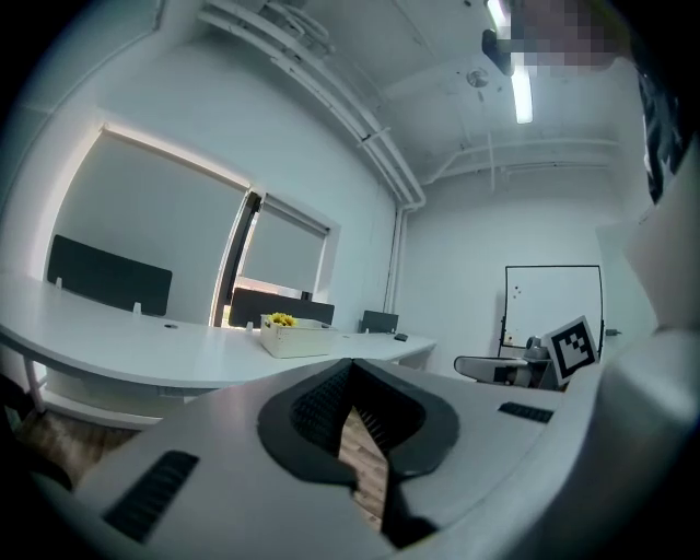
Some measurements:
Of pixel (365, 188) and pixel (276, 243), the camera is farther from pixel (365, 188).
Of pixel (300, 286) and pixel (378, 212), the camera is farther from pixel (378, 212).
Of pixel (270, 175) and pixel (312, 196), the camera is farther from pixel (312, 196).
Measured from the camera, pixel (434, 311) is 2.09 metres away.
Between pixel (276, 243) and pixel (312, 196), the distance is 0.50 metres.
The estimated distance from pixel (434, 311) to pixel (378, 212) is 1.53 metres.
